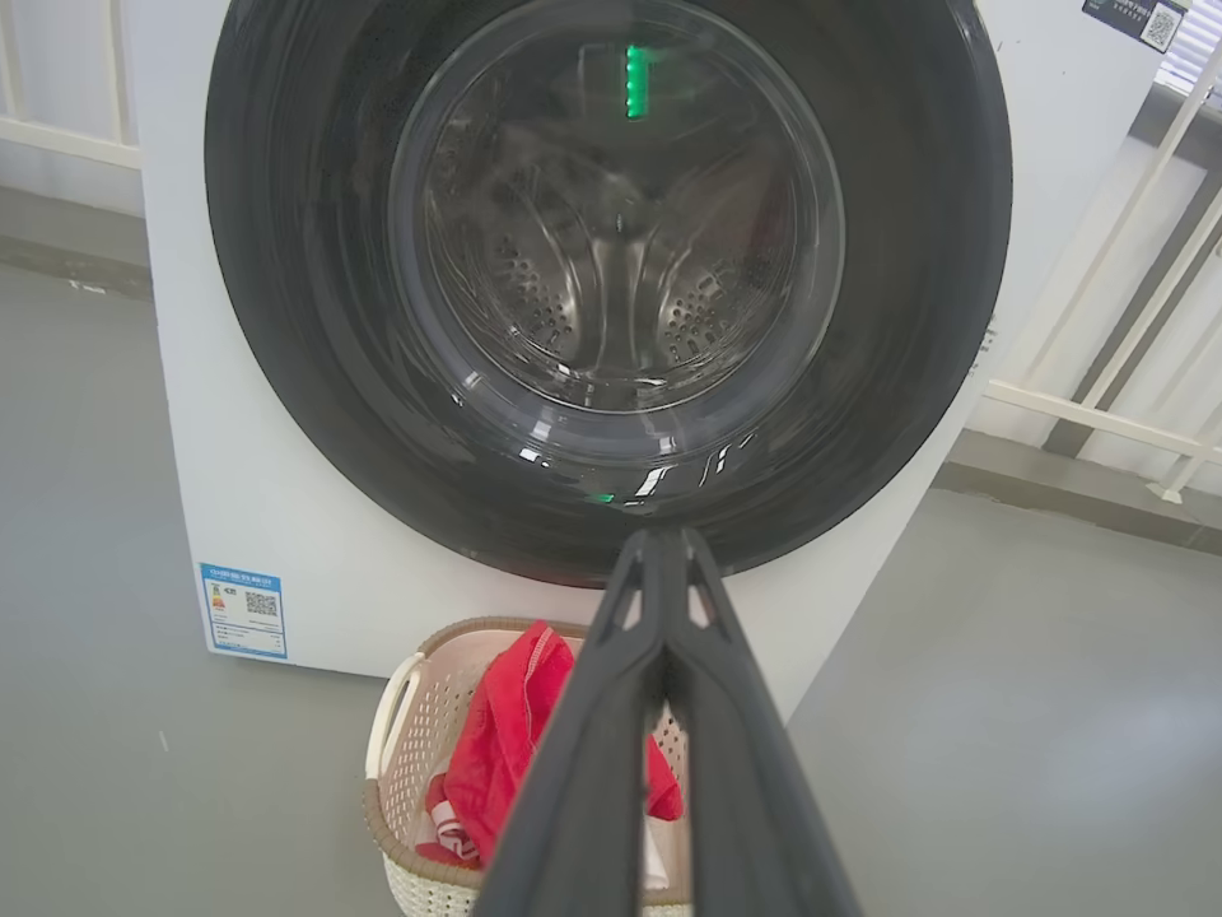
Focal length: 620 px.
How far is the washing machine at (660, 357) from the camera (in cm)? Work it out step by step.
Physical span ≈ 60.6 cm
Edge pixels: (162, 357), (996, 357)
Span in pixels = 996 - 162 = 834 px
Distance = focal length · physical span / span in pixels = 620 · 60.6 / 834 = 45.1 cm
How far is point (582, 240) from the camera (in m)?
0.445
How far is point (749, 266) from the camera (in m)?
0.455
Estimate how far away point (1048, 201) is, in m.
0.397
